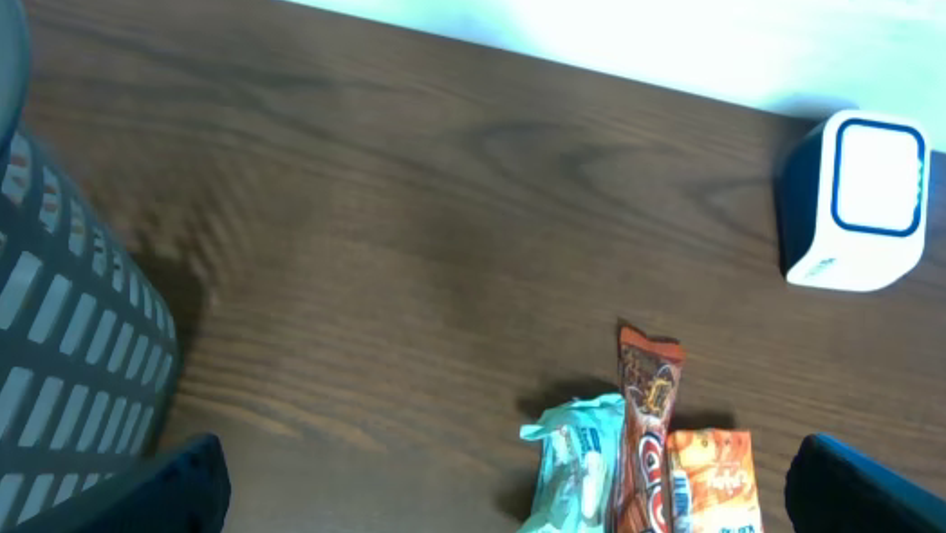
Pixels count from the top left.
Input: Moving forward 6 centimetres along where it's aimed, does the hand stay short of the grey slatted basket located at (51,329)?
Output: Yes.
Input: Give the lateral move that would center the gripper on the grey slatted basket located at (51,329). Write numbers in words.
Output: Eighteen centimetres to the left.
